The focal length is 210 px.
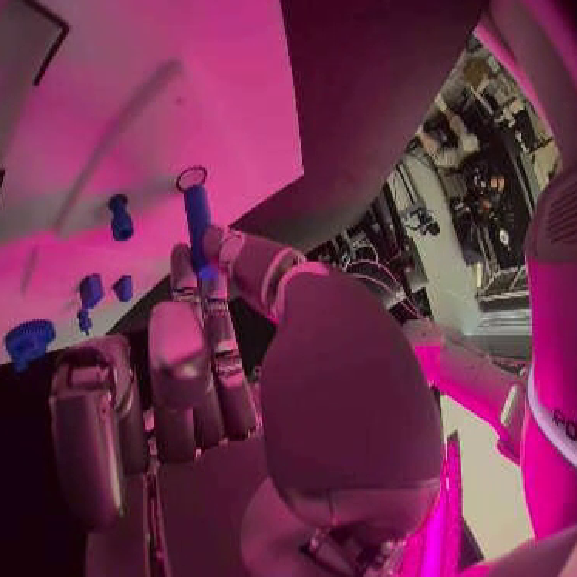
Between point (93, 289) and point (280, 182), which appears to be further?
point (280, 182)

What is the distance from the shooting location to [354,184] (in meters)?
0.336

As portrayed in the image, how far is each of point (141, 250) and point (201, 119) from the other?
11.4 centimetres

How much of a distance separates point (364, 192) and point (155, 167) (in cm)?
39.5

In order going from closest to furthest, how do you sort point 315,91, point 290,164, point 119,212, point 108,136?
point 108,136 → point 119,212 → point 315,91 → point 290,164

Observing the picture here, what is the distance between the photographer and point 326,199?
1.122 feet

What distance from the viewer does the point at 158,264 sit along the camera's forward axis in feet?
0.657

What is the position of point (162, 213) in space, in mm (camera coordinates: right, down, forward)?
(-96, -49, 139)

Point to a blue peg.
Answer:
(198, 215)

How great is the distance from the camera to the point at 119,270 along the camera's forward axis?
15.5cm

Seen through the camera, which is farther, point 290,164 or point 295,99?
point 290,164

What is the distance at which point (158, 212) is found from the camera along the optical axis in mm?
134

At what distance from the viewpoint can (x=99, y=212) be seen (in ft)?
0.301

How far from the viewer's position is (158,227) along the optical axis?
5.86 inches

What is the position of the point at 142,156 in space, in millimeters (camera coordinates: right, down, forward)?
(-78, -62, 89)

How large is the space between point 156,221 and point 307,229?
0.331m

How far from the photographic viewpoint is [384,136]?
234 mm

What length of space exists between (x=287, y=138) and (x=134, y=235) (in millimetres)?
139
